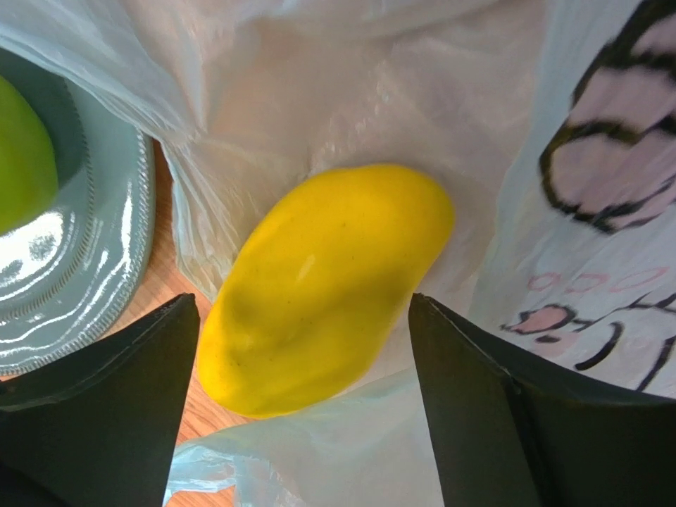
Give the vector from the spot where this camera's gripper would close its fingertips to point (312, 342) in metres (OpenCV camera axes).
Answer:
(0.003, 0.013, 0.001)

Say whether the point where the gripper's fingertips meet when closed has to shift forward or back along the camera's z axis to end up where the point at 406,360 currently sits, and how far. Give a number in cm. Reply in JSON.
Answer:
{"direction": "forward", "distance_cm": 5.3}

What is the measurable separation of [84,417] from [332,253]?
0.085 meters

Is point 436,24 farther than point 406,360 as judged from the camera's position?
No

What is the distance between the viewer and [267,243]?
0.149 m

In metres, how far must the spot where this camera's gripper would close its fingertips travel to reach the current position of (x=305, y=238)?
0.022

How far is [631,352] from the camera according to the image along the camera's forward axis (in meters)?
0.197

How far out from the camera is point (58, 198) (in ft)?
0.591

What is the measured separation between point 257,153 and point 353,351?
85 millimetres

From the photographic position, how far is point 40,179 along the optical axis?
0.144 metres

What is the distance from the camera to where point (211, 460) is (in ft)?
0.807

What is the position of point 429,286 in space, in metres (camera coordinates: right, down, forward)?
(0.039, 0.014, 0.199)

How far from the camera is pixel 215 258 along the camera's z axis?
19.3cm

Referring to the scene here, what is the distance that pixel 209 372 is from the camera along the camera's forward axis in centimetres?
15.2

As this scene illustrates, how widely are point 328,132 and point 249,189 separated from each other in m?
0.039

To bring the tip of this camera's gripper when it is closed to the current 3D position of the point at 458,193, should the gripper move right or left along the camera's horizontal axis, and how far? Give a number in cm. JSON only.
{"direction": "right", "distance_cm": 5.9}

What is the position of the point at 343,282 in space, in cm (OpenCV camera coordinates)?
(0.1, 0.9, 14.4)

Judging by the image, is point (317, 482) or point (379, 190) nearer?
point (379, 190)

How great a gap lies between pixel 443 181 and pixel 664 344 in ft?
0.375

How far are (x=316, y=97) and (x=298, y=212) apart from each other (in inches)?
1.95

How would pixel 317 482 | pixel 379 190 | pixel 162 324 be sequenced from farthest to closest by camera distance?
1. pixel 317 482
2. pixel 379 190
3. pixel 162 324

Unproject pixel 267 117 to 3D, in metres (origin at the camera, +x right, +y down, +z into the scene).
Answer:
(-0.027, -0.052, 0.172)

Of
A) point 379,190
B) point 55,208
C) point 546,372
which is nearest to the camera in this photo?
point 546,372

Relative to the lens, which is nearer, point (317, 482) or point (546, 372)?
point (546, 372)

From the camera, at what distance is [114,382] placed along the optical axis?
0.273 ft

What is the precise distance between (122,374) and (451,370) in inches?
2.84

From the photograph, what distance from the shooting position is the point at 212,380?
0.501 feet
